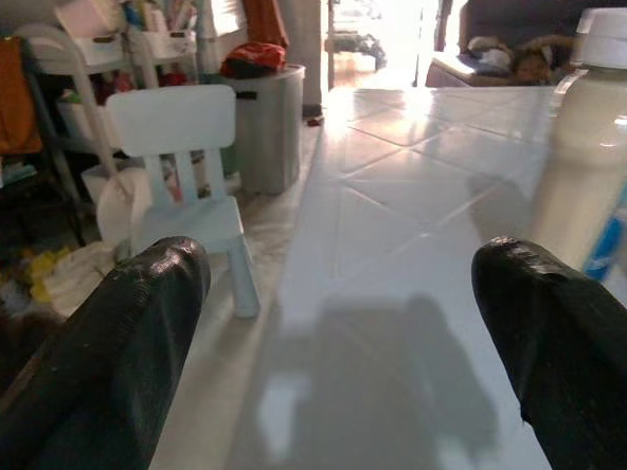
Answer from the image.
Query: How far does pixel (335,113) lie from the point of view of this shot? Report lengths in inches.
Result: approx. 22.6 in
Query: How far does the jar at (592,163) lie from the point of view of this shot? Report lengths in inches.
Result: approx. 6.8 in
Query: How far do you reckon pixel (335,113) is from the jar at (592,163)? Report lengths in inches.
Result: approx. 16.9 in
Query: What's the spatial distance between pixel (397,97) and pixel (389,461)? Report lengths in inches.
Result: approx. 22.8 in
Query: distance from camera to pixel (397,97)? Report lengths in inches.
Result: approx. 25.4 in
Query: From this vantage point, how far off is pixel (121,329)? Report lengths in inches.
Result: approx. 2.5 in
